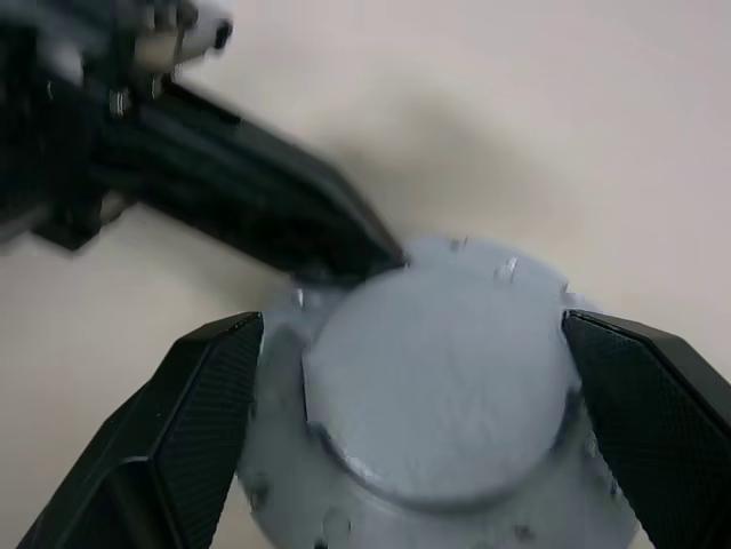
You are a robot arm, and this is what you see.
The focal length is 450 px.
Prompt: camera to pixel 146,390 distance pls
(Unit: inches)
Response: 2.5in

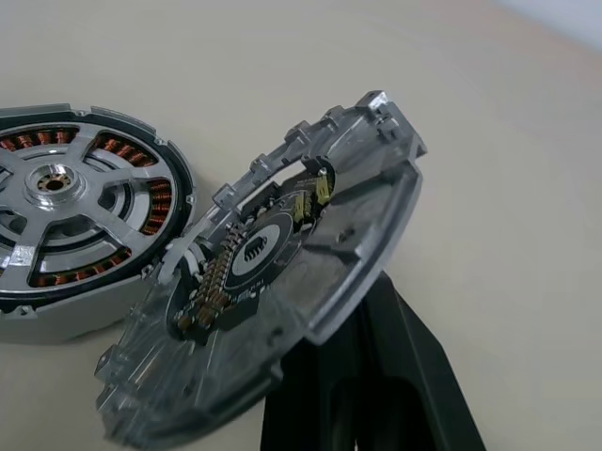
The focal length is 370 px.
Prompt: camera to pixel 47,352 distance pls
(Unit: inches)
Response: 5.1in

